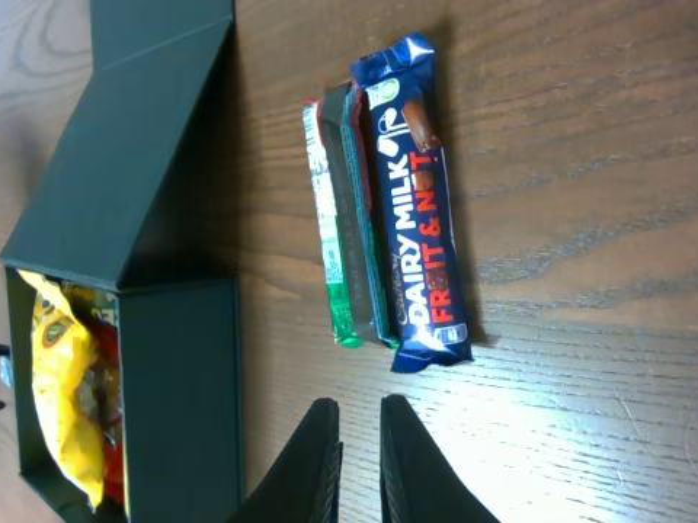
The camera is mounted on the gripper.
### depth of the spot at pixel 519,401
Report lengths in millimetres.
Roughly 200 mm.

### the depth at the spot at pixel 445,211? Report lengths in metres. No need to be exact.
The camera is 0.20 m from the spot at pixel 445,211.

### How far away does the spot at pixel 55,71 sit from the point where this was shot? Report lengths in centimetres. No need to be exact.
47 cm or so.

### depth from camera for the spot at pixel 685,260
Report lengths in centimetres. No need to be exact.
I'd say 16 cm.

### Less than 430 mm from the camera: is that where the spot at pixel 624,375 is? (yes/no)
Yes.

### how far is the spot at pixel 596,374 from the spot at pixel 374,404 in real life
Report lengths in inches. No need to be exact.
Estimated: 4 in.

